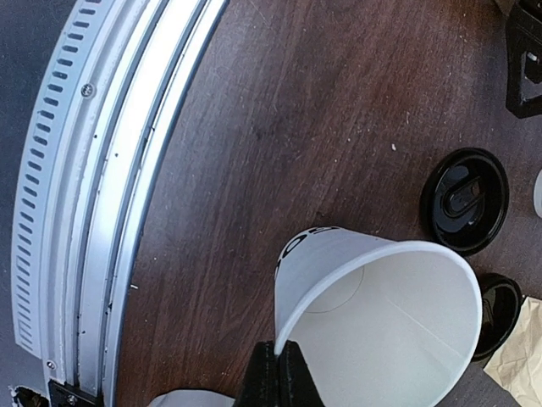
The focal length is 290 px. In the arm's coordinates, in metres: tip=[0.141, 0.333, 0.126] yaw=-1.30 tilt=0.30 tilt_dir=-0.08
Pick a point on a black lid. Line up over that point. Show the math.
Black lid: pixel (466, 195)
Going straight down, the gripper lands at: (262, 255)
Offset right in the picture: about 0.176 m
Offset up in the picture: about 0.039 m
Picture right, in the arm's axes = (cos(yaw), sin(yaw)) = (cos(-1.30), sin(-1.30)) = (0.267, -0.964)
Picture up, in the arm's axes = (-sin(yaw), cos(yaw)) = (0.964, 0.267)
Move = offset right * picture right + offset up * picture up = 0.176 * (0.267, -0.964) + 0.039 * (0.964, 0.267) = (0.085, -0.159) m
New position = tip + move = (0.141, 0.333) + (0.085, -0.159) = (0.226, 0.174) m
Length of the move = sqrt(0.085^2 + (-0.159)^2) = 0.180 m
Lined up already (within 0.02 m)? 0.180 >= 0.02, so no
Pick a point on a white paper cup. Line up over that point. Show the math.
White paper cup: pixel (381, 314)
Going straight down, the gripper lands at: (262, 255)
Offset right in the picture: about 0.066 m
Offset up in the picture: about -0.023 m
Picture right, in the arm's axes = (cos(yaw), sin(yaw)) = (cos(-1.30), sin(-1.30)) = (0.267, -0.964)
Picture up, in the arm's axes = (-sin(yaw), cos(yaw)) = (0.964, 0.267)
Move = offset right * picture right + offset up * picture up = 0.066 * (0.267, -0.964) + (-0.023) * (0.964, 0.267) = (-0.005, -0.070) m
New position = tip + move = (0.141, 0.333) + (-0.005, -0.070) = (0.136, 0.263) m
Length of the move = sqrt((-0.005)^2 + (-0.070)^2) = 0.070 m
Lined up already (within 0.02 m)? 0.070 >= 0.02, so no
